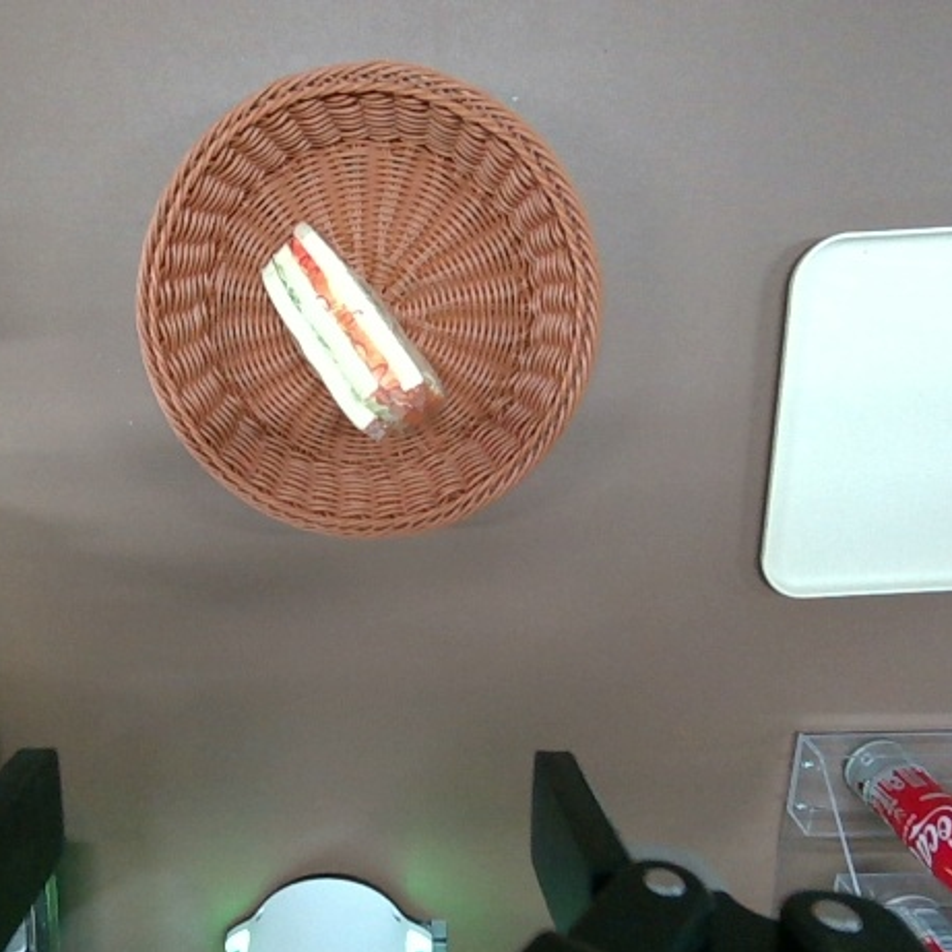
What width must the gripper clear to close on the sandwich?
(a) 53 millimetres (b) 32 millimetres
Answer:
a
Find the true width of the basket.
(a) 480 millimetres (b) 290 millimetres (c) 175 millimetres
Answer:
b
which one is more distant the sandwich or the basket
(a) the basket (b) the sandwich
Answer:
a
